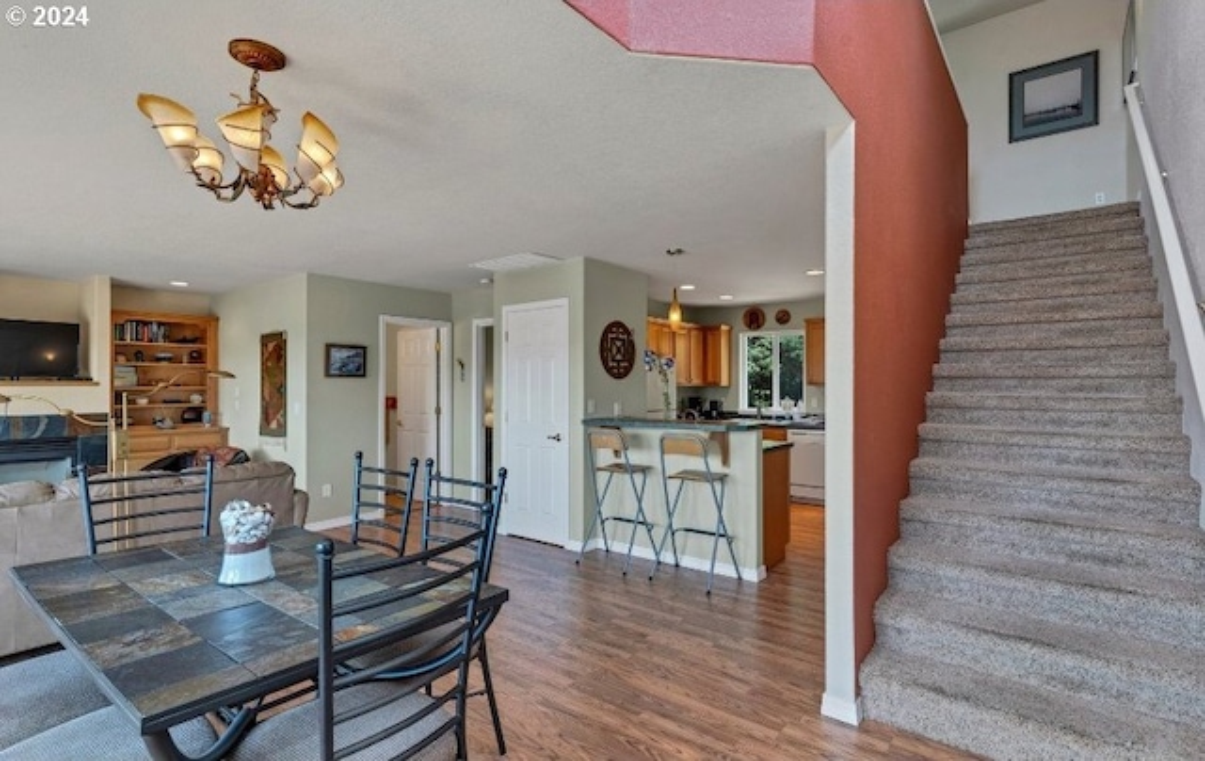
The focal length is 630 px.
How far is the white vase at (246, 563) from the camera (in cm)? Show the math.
Endpoints: (218, 577), (275, 571)
Physical span ≈ 16.6 cm
Span in pixels = √((275 − 218)² + (577 − 571)²) = 57 px
Distance from the camera = focal length × physical span ÷ span in pixels = 630 × 16.6 ÷ 57 = 183.5 cm
